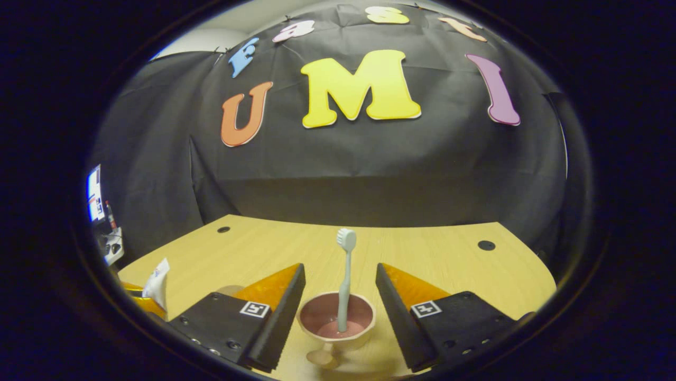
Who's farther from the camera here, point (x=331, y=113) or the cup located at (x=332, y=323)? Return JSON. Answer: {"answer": "point (x=331, y=113)"}
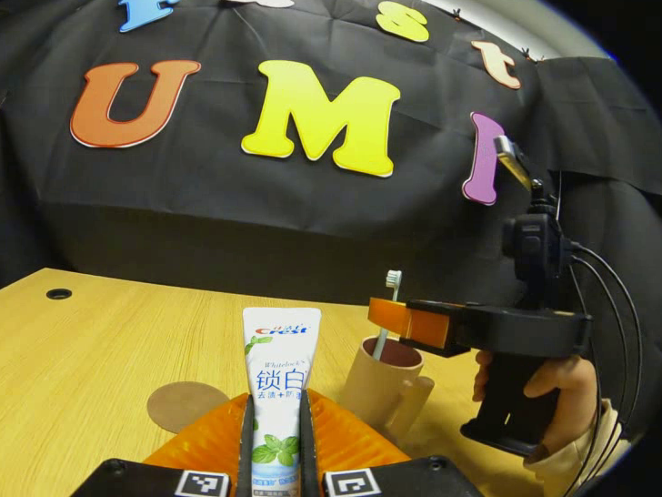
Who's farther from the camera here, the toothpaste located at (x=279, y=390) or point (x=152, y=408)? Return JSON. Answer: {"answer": "point (x=152, y=408)"}
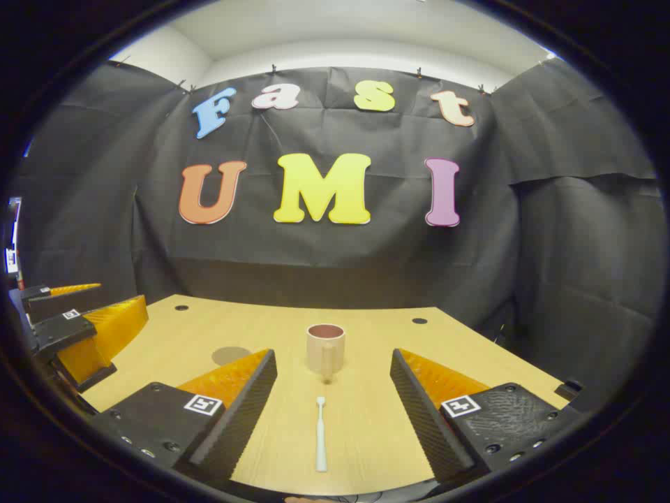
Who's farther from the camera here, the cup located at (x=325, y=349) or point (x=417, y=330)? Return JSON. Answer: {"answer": "point (x=417, y=330)"}
